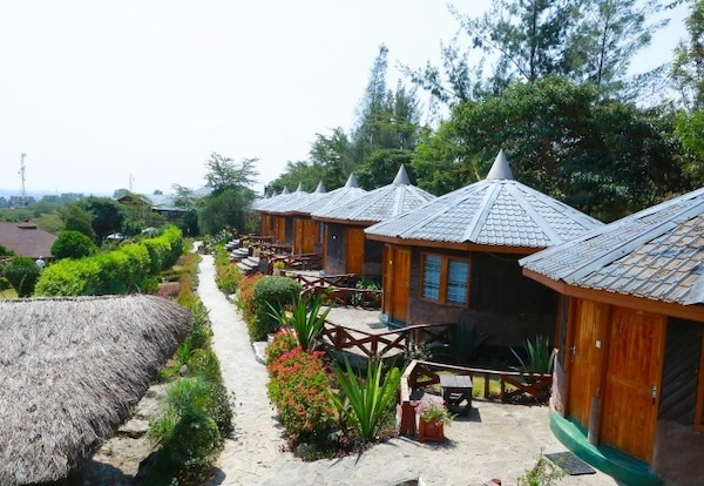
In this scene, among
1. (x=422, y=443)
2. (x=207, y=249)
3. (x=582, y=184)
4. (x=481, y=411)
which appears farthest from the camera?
(x=207, y=249)

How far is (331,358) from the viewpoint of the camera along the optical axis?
13078 mm

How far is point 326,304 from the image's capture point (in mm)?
17938

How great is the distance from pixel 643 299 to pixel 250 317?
1288 cm

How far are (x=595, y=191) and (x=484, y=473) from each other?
55.1 feet

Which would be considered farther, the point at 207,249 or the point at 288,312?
the point at 207,249

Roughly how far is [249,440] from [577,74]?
31.0 meters

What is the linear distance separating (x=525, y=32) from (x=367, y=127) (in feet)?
70.9

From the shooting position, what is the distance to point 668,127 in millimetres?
20859

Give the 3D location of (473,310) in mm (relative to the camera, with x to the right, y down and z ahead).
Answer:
(2920, 1622, 13547)

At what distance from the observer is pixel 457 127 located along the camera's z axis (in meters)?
25.3

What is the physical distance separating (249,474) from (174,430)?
1430 mm

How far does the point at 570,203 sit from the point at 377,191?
7747mm

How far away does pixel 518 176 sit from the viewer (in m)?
24.5

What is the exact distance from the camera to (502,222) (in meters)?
13.6

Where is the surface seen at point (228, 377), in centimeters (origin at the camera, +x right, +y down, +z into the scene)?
(-302, 327, 1373)

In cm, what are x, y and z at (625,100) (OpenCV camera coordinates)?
(1485, -773, 3053)

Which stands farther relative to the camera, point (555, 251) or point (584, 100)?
point (584, 100)

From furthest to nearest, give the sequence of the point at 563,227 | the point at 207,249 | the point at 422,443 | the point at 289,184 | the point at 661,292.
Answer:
the point at 289,184
the point at 207,249
the point at 563,227
the point at 422,443
the point at 661,292

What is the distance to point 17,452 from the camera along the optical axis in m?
7.07

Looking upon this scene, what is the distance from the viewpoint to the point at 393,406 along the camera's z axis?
10062mm

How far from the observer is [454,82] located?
127 ft

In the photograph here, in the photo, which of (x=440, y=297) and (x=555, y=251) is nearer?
(x=555, y=251)
